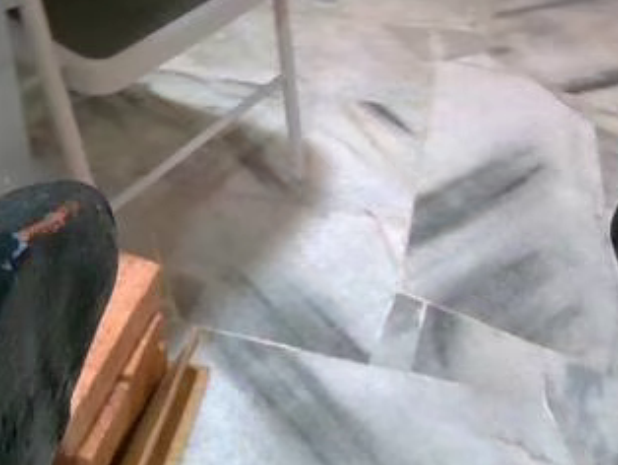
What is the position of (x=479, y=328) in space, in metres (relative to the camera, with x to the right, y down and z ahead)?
(0.230, 0.127, 1.110)

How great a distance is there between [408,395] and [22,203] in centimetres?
97.8

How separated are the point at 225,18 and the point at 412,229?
0.467 m

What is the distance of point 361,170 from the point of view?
1326 millimetres

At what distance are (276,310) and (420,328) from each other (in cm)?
19.5

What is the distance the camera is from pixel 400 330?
109.6 cm

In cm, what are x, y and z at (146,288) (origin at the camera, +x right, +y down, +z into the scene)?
(-17.1, 5.7, 85.2)

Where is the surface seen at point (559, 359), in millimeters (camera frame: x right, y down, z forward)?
(332, 166, 1086)

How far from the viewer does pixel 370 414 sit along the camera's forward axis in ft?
3.283

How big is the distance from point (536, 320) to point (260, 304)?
15.04 inches

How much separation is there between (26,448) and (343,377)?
3.193ft

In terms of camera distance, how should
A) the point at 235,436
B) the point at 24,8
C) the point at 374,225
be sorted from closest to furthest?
the point at 24,8 < the point at 235,436 < the point at 374,225

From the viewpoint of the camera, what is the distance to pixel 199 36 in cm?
90.6

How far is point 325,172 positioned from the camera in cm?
131.2

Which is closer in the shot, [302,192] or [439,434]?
[439,434]

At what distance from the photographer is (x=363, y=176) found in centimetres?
131.4

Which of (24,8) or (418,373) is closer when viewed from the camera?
(24,8)

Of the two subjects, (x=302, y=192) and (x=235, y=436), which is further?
(x=302, y=192)

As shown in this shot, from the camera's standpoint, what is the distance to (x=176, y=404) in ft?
3.216

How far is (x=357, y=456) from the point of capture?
3.161ft

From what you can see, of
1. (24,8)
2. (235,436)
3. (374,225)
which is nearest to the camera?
(24,8)

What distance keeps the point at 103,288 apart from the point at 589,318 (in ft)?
3.722

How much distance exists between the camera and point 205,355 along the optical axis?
103.8cm
